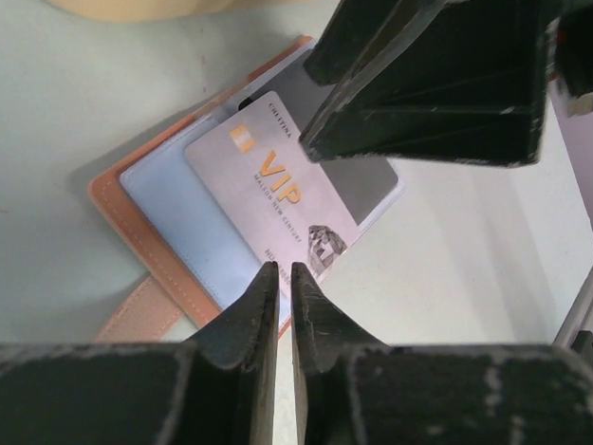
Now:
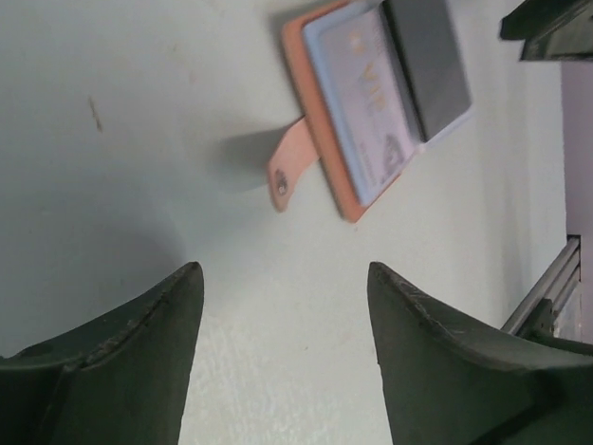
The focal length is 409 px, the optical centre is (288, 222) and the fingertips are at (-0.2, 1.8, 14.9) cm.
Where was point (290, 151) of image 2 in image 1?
[136, 319]
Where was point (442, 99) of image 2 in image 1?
[356, 184]
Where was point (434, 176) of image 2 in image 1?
[381, 260]
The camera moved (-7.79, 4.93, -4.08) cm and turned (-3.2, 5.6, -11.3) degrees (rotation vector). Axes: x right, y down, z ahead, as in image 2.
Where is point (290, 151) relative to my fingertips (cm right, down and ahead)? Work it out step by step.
Same point in image 1: (136, 319)
Lens distortion: small
With the camera's turn undone = (136, 319) rotated by (3.2, -5.6, 11.3) degrees = (76, 262)
Shift in x = 76 - 290 = -214 px
Pixels from centre = 76 - 288 = -212 px
Depth = (focal length * move right - pixels from centre * move ahead) / shift = (409 * (-7.79) - (-212) * (-4.08)) / (-214) = (-3186.11 - 864.96) / (-214) = -4051.07 / (-214) = 18.9 cm
Right of the camera = (x - centre x) * depth / focal length = (290 - 288) * 18.9 / 409 = 0.1 cm
Down from the camera = (y - centre y) * depth / focal length = (151 - 222) * 18.9 / 409 = -3.3 cm
Offset = (right, down, depth) - fingertips = (0.1, -3.3, 18.9) - (-0.2, 1.8, 14.9) = (0.3, -5.1, 4.0) cm
Between the fingers? no
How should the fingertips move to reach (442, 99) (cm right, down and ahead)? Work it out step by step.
Same point in image 1: (356, 184)
Lens distortion: small
With the camera's turn undone = (356, 184) rotated by (3.2, -5.6, 11.3) degrees = (324, 172)
Shift in x = 324 - 442 = -118 px
Pixels from centre = 324 - 288 = 36 px
Depth = (focal length * move right - pixels from centre * move ahead) / shift = (409 * (-7.79) - 36 * (-4.08)) / (-118) = (-3186.11 - (-146.88)) / (-118) = -3039.23 / (-118) = 25.8 cm
Right of the camera: about 9.8 cm
Down from the camera: about -7.9 cm
Offset = (right, down, depth) - fingertips = (9.8, -7.9, 25.8) - (-0.2, 1.8, 14.9) = (10.0, -9.7, 10.9) cm
Between the fingers? no
